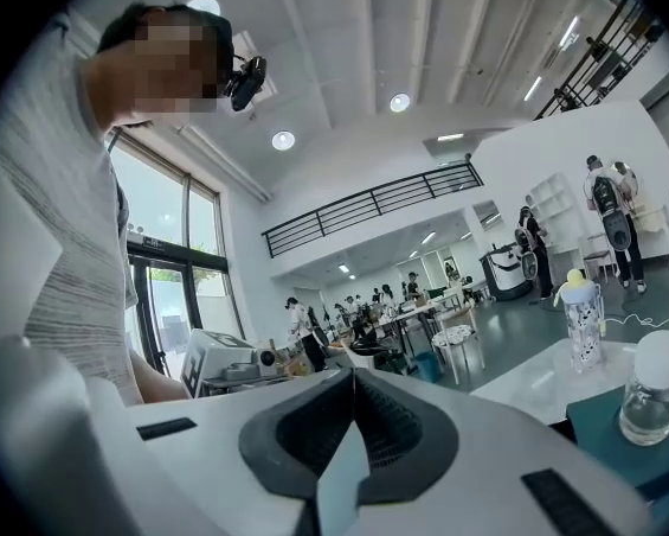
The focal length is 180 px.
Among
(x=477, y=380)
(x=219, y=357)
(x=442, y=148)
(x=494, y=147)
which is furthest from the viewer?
(x=442, y=148)

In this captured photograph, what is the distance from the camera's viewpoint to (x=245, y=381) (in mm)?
146

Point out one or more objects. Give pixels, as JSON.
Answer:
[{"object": "tall windows", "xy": [172, 298]}]

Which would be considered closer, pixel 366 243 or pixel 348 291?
pixel 366 243

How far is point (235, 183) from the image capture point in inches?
155.08

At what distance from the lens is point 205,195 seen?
134.32 inches

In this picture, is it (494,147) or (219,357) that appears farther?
(494,147)

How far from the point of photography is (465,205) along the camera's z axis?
11.595 ft

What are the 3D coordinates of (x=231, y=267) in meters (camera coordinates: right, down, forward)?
(-2.041, -0.029, 3.342)

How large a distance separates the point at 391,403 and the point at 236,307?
3.75 metres

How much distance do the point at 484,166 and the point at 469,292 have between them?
3228mm

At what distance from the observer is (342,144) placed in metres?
4.25

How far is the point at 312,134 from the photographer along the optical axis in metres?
4.15

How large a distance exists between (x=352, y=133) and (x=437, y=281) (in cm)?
465.6

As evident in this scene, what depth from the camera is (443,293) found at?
3766mm

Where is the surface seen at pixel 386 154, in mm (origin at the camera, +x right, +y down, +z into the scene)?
(1252, -2881, 4011)

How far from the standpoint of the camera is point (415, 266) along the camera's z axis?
4.83 m

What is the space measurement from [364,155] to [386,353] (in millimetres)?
4505
